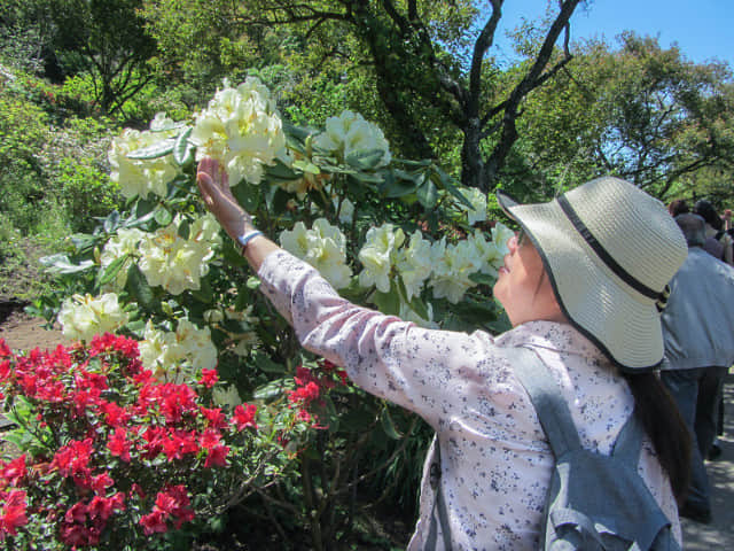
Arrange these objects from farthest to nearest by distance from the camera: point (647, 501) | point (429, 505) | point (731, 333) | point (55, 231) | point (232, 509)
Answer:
point (55, 231) > point (731, 333) > point (232, 509) > point (429, 505) > point (647, 501)

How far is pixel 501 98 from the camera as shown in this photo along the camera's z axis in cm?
1029

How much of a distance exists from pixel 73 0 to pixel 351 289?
20132 millimetres

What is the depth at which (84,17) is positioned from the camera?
689 inches

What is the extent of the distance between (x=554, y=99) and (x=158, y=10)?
904cm

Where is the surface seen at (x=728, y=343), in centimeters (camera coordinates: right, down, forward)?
(225, 42, 336)

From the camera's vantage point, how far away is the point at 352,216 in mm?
1972

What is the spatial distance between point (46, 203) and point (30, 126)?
7.29ft

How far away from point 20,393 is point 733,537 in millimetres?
3818

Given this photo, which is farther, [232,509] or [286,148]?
[232,509]

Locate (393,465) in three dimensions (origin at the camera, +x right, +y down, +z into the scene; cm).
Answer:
(16, 110, 313)

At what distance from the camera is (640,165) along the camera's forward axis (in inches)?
602

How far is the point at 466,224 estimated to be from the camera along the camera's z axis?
2.03 m

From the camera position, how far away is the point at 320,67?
25.8 feet

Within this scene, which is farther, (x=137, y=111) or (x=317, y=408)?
(x=137, y=111)

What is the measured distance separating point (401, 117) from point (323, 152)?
173 inches

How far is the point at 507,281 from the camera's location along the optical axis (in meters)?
1.16

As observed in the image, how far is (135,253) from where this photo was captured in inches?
65.2

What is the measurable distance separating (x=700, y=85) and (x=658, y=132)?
2107 millimetres

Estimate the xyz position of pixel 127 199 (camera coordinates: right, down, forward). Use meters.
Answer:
(-0.75, -0.24, 1.70)

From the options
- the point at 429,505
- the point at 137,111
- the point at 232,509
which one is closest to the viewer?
the point at 429,505

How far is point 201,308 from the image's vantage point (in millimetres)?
1787

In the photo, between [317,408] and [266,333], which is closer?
[317,408]
